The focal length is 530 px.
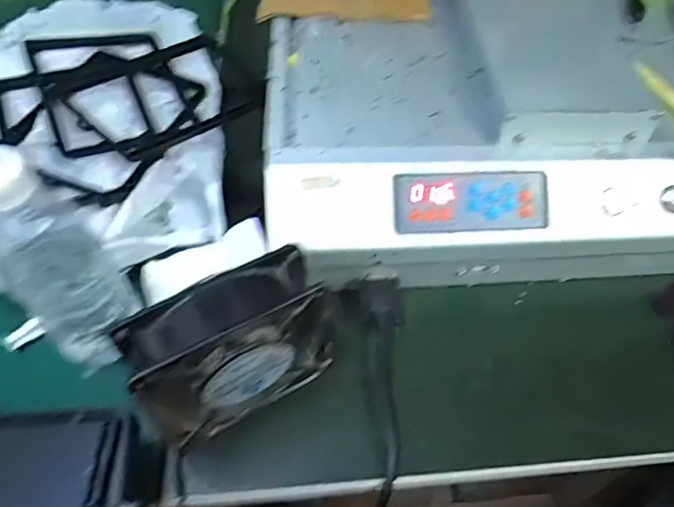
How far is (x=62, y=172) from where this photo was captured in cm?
46.8

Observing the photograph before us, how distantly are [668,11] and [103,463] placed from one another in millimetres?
596

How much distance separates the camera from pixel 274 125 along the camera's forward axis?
397 millimetres

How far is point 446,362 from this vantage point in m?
0.424

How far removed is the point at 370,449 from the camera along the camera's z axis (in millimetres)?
386

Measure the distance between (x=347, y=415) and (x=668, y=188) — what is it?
294mm

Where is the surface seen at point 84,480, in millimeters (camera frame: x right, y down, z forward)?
(-142, 129, 324)

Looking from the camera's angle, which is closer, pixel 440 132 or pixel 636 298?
pixel 440 132

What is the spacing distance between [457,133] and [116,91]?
33.2 cm

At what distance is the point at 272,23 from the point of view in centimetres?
47.5

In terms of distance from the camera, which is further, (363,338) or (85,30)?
(85,30)

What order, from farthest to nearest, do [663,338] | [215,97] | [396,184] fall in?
[215,97] → [663,338] → [396,184]

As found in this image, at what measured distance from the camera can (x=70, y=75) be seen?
1.621 ft

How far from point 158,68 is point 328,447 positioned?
389 millimetres

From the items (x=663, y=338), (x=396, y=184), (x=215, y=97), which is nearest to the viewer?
(x=396, y=184)

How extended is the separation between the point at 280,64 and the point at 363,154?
0.125m

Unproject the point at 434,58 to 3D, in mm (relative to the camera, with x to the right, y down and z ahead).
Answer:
(85, -169, 448)

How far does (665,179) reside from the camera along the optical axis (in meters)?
0.367

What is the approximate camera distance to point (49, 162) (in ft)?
1.534

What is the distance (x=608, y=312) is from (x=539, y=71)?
0.261m

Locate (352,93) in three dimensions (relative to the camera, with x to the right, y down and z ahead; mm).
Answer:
(13, -126, 415)

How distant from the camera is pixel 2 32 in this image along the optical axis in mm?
526

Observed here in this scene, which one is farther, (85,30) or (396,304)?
(85,30)
